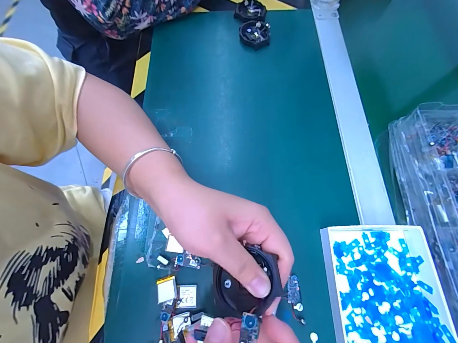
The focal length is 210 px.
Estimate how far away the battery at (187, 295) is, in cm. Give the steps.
Opposite edges: (186, 284), (186, 309)
True size ≈ 2.5 cm
Size in pixels = 309 − 284 = 25 px
Distance from the camera = focal length × true size / size in pixels = 210 × 2.5 / 25 = 21.0 cm
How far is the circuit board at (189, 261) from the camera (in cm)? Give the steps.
Opposite edges: (175, 258), (201, 261)
True size ≈ 2.9 cm
Size in pixels = √((201 − 175)² + (261 − 258)²) = 26 px
Distance from the camera = focal length × true size / size in pixels = 210 × 2.9 / 26 = 23.4 cm
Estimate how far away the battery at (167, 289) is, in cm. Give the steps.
Opposite edges: (166, 277), (166, 301)
True size ≈ 2.6 cm
Size in pixels = 301 − 277 = 24 px
Distance from the camera = focal length × true size / size in pixels = 210 × 2.6 / 24 = 22.8 cm
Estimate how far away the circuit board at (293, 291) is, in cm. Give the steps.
Opposite edges: (291, 274), (294, 305)
True size ≈ 3.4 cm
Size in pixels = √((294 − 291)² + (305 − 274)²) = 31 px
Distance from the camera = focal length × true size / size in pixels = 210 × 3.4 / 31 = 23.0 cm
